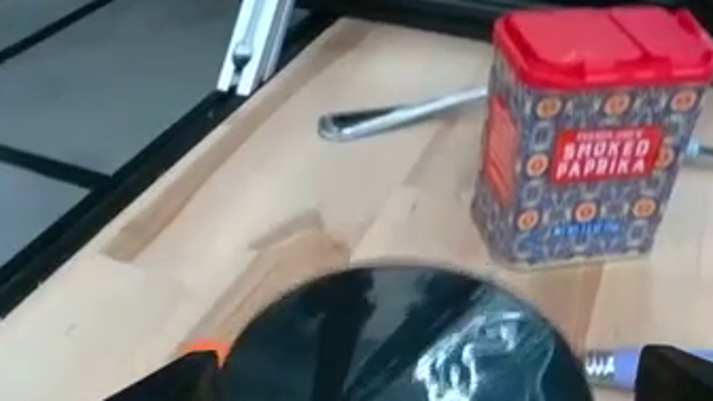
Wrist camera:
If one arm comes in from the left edge of the photo and another from the right, which arm is nearer to the lid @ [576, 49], left or right?
Right
From which side should air be blown at the lid to move it away from the photo's middle, left or right?
Left
